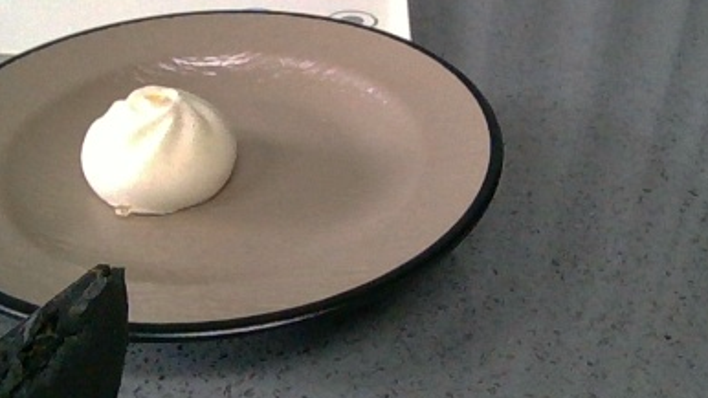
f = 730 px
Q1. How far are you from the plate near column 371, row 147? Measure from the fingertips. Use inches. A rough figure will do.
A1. ~9 in

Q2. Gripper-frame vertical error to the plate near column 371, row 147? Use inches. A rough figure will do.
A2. down: 4 in

